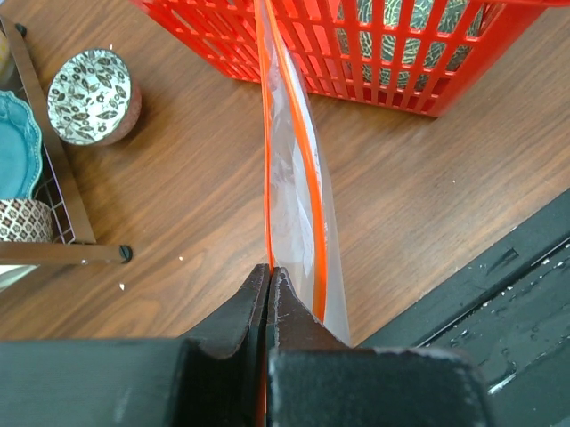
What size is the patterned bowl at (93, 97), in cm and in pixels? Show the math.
Actual size ≈ 11.0 cm
Opposite edges: (94, 49), (94, 143)
Size in the image = 143 - 49 = 94 px
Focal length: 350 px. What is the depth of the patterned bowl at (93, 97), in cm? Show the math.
Distance = focal length × actual size / size in the image = 350 × 11.0 / 94 = 41.0 cm
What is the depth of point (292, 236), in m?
0.147
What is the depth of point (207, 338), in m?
0.075
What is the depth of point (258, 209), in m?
0.392
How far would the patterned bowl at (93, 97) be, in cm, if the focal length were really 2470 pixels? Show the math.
Distance = focal length × actual size / size in the image = 2470 × 11.0 / 94 = 289.0 cm
